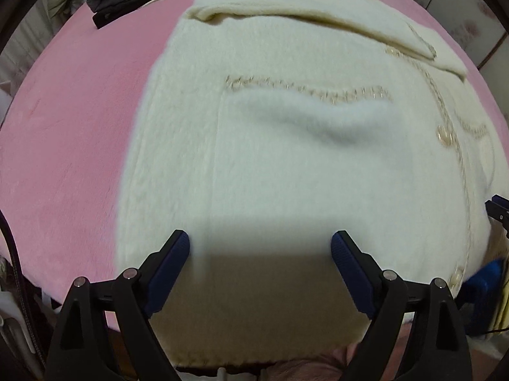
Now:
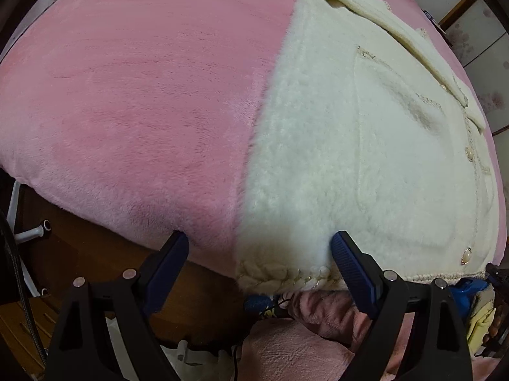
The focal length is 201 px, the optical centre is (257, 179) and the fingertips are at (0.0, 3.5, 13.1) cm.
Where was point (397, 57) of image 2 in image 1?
[297, 52]
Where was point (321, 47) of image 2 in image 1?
[167, 121]
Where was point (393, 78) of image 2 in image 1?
[277, 100]
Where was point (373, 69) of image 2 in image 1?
[244, 104]
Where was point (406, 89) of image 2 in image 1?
[301, 105]
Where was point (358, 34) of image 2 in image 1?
[232, 55]
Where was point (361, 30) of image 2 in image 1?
[238, 46]
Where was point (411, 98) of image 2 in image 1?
[309, 119]
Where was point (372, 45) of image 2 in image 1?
[251, 61]
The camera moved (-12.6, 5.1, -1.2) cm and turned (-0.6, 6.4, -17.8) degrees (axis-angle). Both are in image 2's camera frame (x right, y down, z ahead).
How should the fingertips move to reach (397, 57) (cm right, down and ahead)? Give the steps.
Match in image 1: (297, 52)
Lens distortion: too large to triangulate
Depth ≈ 17.4 cm
Right of the camera ≈ 18.1 cm
Down from the camera ≈ -15.8 cm
From the fingertips = (right, down, depth) − fingertips = (18.1, -15.8, 17.4) − (0.0, 3.5, 13.1) = (18.1, -19.3, 4.3) cm
Between the fingers? no
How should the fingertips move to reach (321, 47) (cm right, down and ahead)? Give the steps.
Match in image 1: (167, 121)
Lens distortion: too large to triangulate
Depth ≈ 14.0 cm
Right of the camera ≈ 5.6 cm
Down from the camera ≈ -11.6 cm
From the fingertips = (right, down, depth) − fingertips = (5.6, -11.6, 14.0) − (0.0, 3.5, 13.1) = (5.6, -15.1, 0.9) cm
Between the fingers? no
